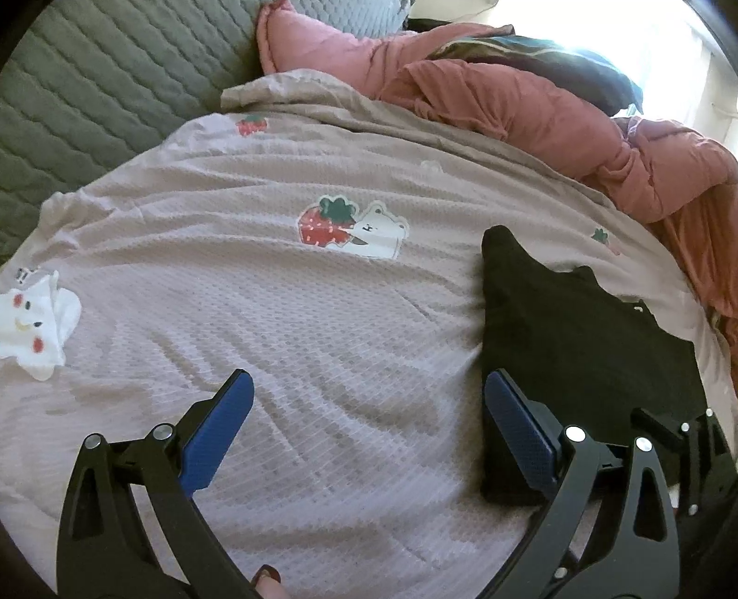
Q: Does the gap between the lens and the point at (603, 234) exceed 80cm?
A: No
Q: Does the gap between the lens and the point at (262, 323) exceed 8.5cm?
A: Yes
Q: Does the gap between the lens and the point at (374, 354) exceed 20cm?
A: No
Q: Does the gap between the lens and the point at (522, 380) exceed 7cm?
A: Yes
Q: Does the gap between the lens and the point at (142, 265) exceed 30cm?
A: No
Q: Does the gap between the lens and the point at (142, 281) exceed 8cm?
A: Yes
